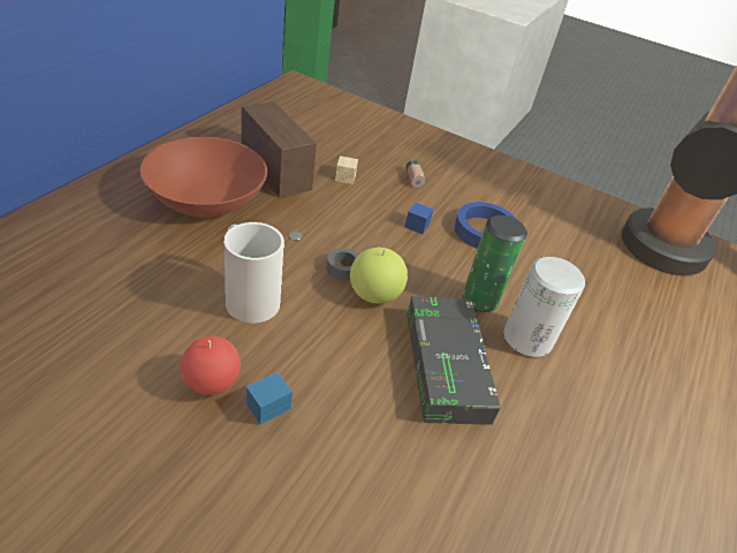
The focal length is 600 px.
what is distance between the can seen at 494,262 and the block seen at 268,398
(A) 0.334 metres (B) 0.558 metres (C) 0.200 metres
A
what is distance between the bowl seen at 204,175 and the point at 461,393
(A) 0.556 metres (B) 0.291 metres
A
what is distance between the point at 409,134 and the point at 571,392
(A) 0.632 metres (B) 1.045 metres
A
